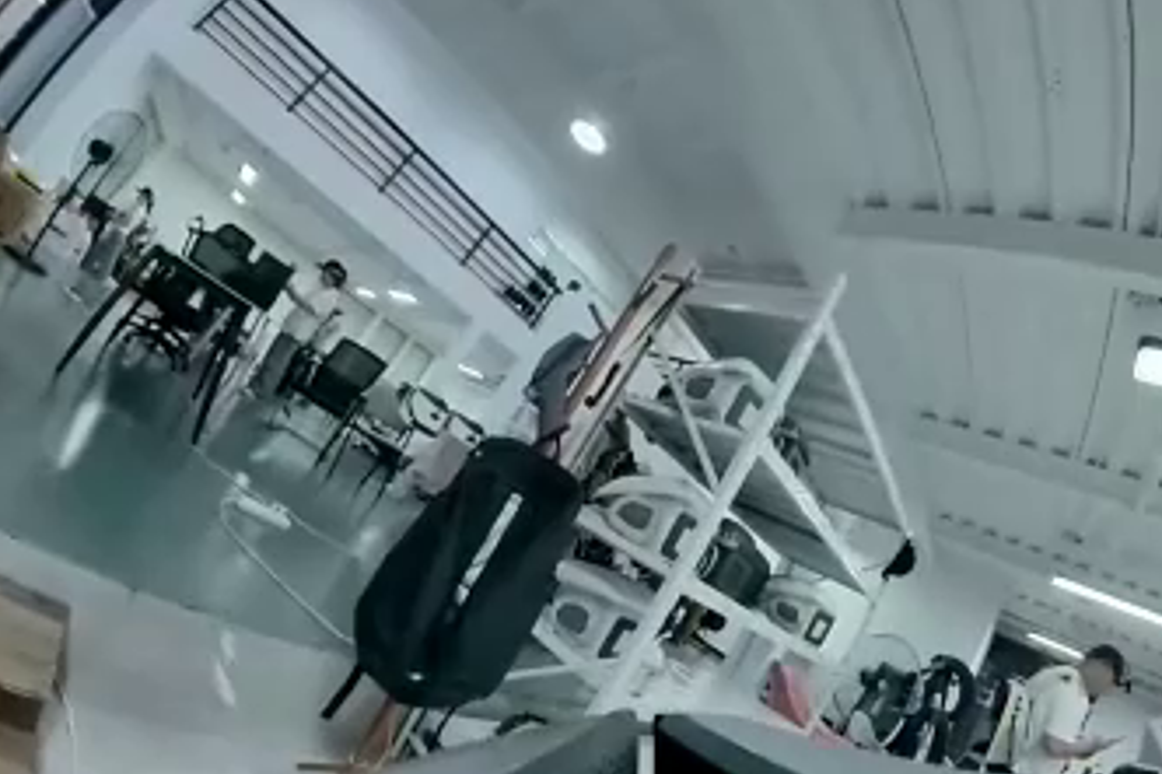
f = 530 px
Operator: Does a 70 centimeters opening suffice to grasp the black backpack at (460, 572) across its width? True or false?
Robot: True
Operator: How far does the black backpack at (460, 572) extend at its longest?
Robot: 573 millimeters
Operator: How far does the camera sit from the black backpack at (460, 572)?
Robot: 1023 millimeters
